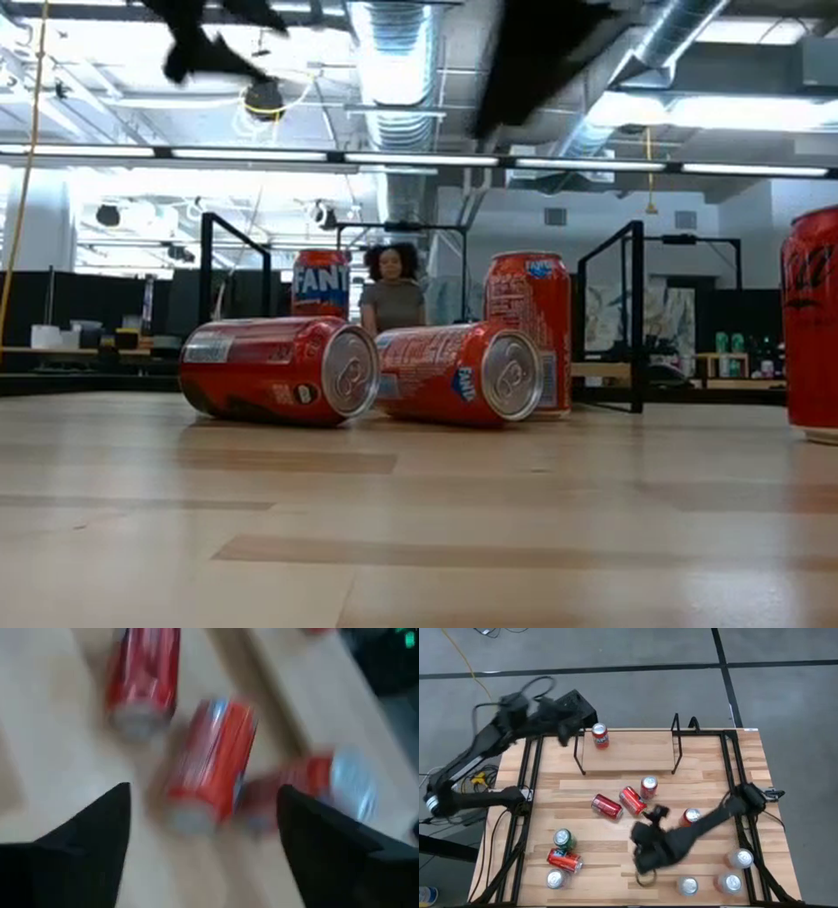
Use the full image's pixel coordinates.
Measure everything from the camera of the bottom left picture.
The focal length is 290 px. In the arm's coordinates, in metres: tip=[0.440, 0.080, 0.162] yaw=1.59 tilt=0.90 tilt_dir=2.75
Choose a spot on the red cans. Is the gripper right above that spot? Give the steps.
Red cans: at (208, 764)
Spot straight below the gripper: (107, 841)
Gap right in the image ≈ 0.062 m
Gap up in the image ≈ 0.058 m
Image right, in the arm's axes = (cos(yaw), sin(yaw)) = (cos(1.59), sin(1.59)) = (-0.019, 1.000)
Image up, in the arm's axes = (-sin(yaw), cos(yaw)) = (-1.000, -0.019)
Move = gap right * image right + gap up * image up = 0.062 * (-0.019, 1.000) + 0.058 * (-1.000, -0.019) = (-0.059, 0.061) m
Goal = tip + move = (0.440, 0.080) + (-0.059, 0.061) = (0.381, 0.141) m
Distance to move = sqrt((-0.059)^2 + 0.061^2) = 0.085 m
Lined up (within 0.02 m)? 0.085 >= 0.02, so no
